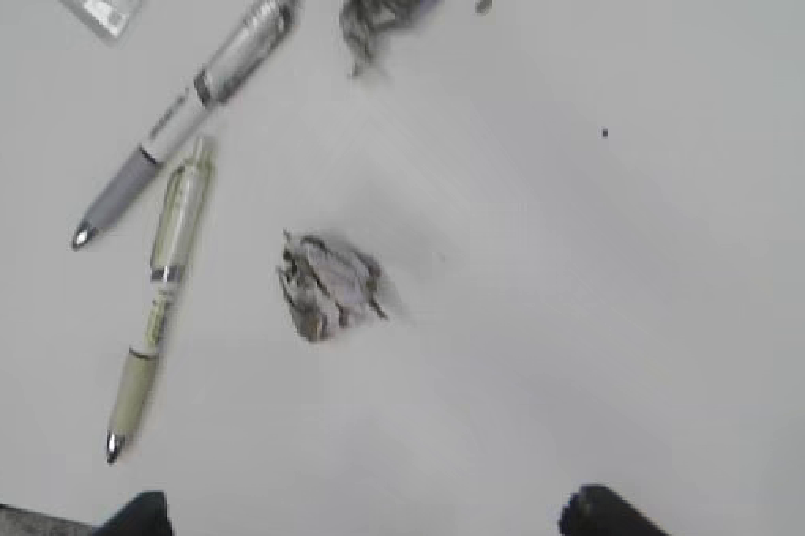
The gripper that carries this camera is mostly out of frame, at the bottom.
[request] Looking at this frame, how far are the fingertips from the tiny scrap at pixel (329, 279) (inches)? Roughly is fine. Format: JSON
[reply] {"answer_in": 7}
